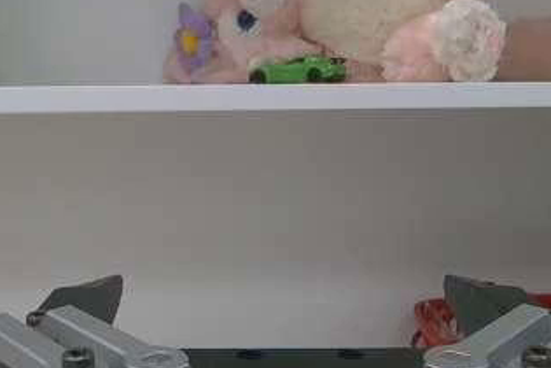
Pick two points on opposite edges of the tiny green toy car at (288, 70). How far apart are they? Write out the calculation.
Real size ≈ 7.9 cm
Opposite edges: (250, 72), (345, 68)
Size in the image = sqrt((345 - 250)^2 + (72 - 68)^2) = 95 px
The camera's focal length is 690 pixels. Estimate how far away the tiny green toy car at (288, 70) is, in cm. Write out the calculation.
Distance = focal length * real size / size in the image = 690 * 7.9 / 95 = 57.4 cm
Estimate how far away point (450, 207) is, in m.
0.746
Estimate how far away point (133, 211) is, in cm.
72.4
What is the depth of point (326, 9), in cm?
61.4
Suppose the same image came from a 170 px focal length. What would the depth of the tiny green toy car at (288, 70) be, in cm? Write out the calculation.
Distance = focal length * real size / size in the image = 170 * 7.9 / 95 = 14.1 cm
